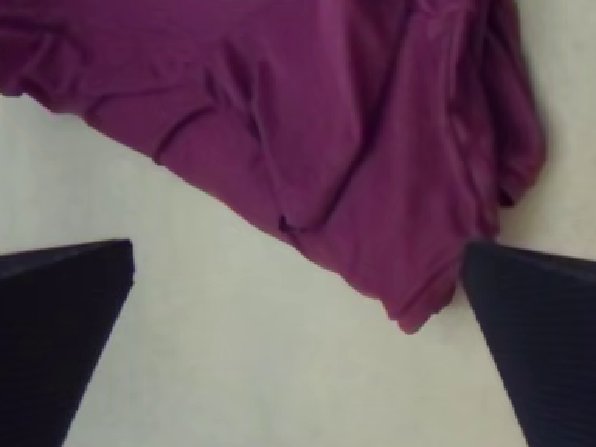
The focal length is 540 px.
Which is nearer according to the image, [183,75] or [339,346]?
[339,346]

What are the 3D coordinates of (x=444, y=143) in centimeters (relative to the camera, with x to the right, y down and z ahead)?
(7.5, -4.0, 26.4)

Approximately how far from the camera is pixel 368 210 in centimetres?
29.7

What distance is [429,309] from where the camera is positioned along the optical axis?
0.280 meters

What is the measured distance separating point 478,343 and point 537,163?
111mm

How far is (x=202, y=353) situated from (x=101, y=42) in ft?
0.909

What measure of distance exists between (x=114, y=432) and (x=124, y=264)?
44.8 centimetres

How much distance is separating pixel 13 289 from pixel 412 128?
240 mm

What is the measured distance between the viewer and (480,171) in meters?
0.257

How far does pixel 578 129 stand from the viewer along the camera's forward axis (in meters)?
0.264

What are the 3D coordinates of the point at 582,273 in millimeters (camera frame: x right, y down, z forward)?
(40, 9, 68)

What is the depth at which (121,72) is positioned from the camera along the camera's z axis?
16.46 inches

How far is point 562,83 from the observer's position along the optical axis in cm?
26.5

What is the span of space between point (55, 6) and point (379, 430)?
457 mm

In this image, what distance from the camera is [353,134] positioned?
0.958 feet

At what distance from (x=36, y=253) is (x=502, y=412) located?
29.5 cm

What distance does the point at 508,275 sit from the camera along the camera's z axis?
0.089 m

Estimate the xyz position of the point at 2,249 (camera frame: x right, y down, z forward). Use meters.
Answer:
(-0.346, 0.044, 0.563)

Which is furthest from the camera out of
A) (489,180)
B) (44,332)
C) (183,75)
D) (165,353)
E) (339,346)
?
(165,353)

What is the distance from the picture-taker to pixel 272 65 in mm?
335

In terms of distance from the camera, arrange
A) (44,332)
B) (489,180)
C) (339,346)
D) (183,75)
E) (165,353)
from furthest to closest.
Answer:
(165,353) > (183,75) > (339,346) > (489,180) > (44,332)

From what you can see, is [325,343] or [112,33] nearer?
[325,343]

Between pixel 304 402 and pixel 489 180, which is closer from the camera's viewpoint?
pixel 489 180
